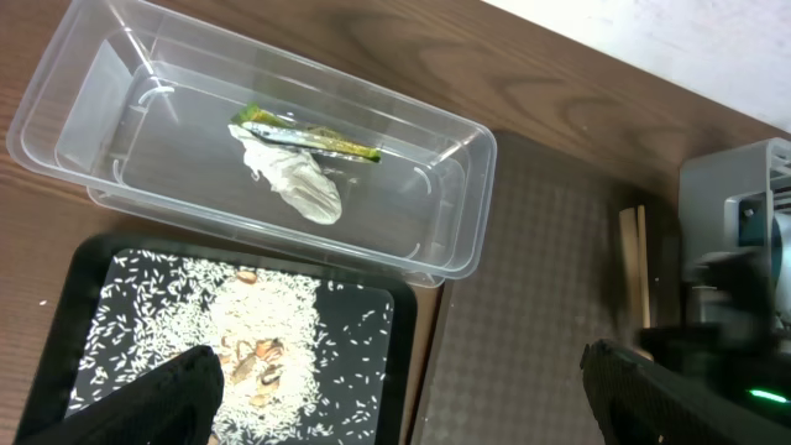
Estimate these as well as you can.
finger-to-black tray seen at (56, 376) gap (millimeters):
337
